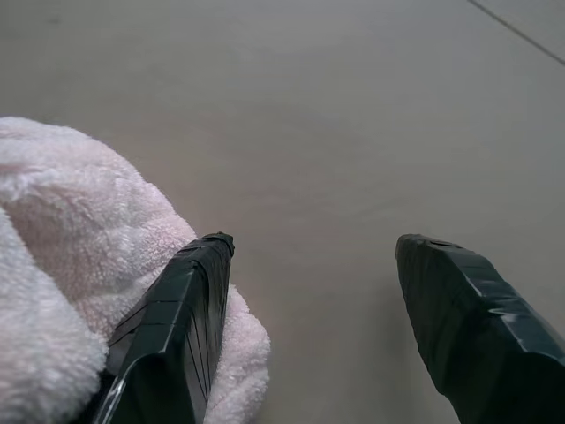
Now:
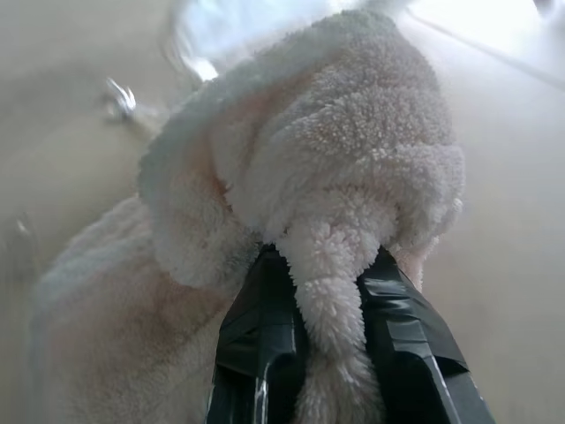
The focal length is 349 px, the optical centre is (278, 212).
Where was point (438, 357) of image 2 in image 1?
on the gripper
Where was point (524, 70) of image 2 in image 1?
out of view
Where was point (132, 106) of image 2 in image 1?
out of view
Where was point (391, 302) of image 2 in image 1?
on the gripper
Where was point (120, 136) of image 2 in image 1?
out of view
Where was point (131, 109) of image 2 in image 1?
out of view
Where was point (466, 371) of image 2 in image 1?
on the gripper
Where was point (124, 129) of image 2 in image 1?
out of view
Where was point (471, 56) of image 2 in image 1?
out of view
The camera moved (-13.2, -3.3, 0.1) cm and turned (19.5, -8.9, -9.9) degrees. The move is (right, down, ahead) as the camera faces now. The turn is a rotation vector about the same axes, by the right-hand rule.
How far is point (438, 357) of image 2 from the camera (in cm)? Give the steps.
Same point in image 1: it moves with the camera, so can't triangulate
Depth ≈ 5.5 cm
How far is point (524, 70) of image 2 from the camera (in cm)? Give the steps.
Same point in image 1: out of view, so can't triangulate
Depth ≈ 24.9 cm
